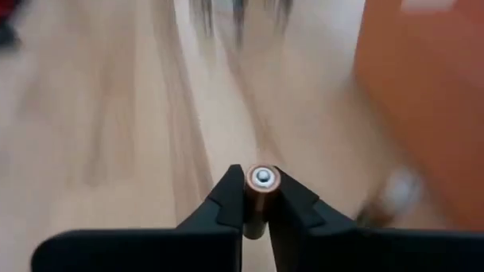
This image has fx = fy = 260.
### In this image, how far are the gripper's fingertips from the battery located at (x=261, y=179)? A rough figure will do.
Approx. 1in.

